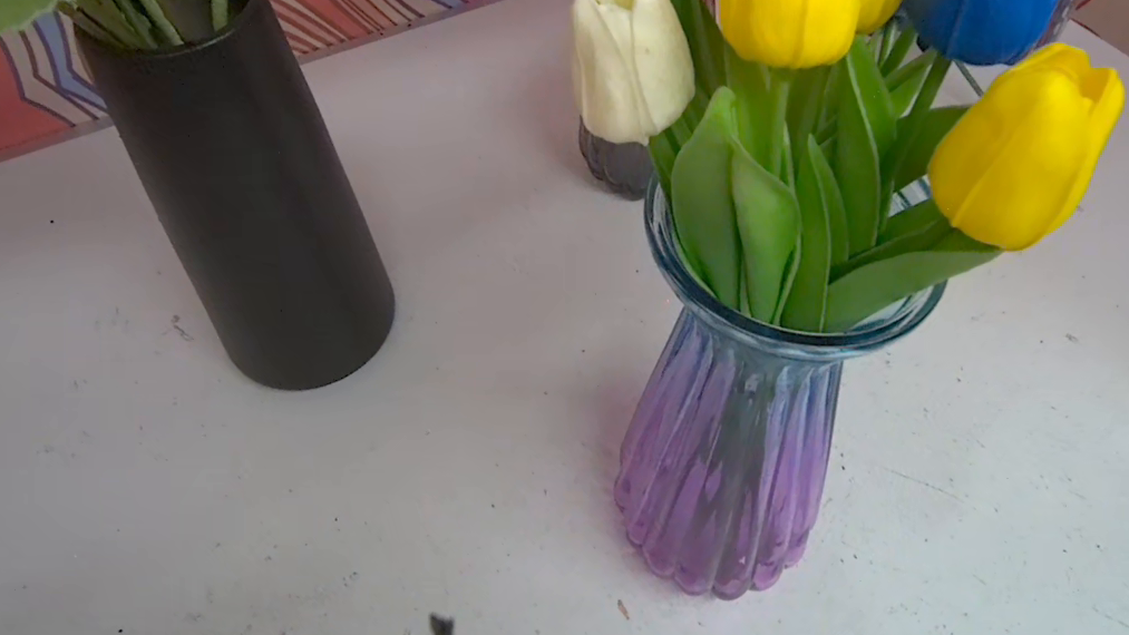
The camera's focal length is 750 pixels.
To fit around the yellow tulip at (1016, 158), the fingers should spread 2.9 cm.
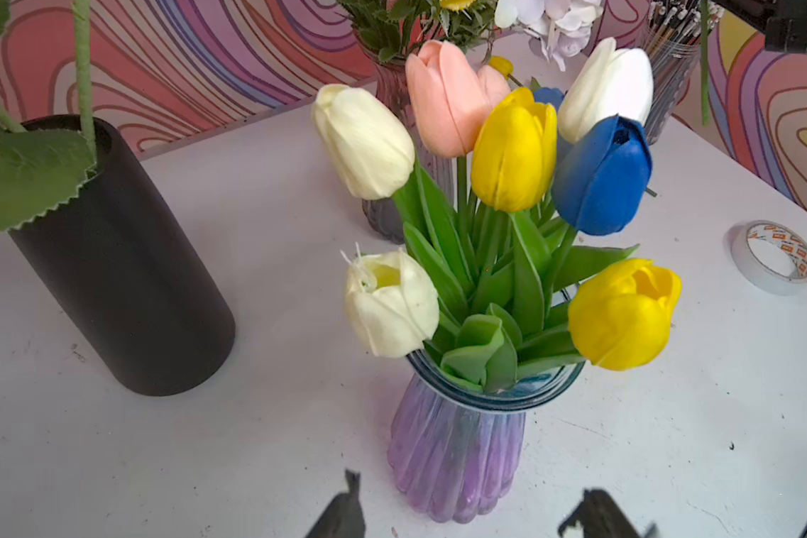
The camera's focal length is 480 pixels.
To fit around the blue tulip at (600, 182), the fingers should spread 3.1 cm.
